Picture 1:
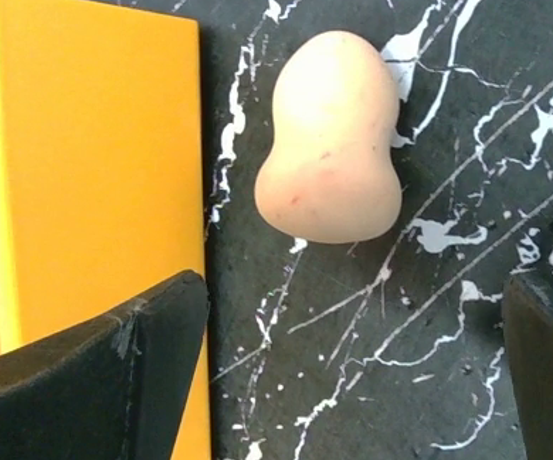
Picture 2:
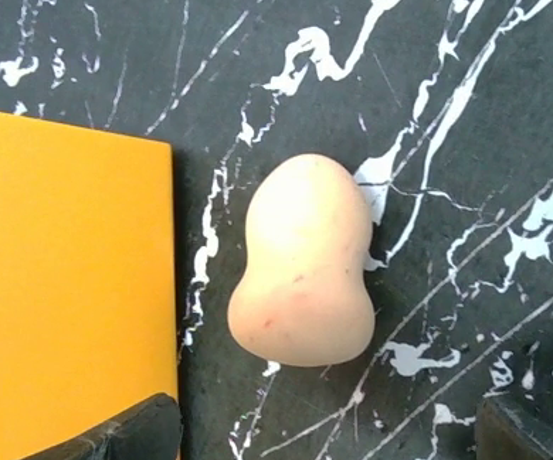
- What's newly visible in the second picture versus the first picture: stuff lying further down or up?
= up
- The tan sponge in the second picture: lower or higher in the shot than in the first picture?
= lower
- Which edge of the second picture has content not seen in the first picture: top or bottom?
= top
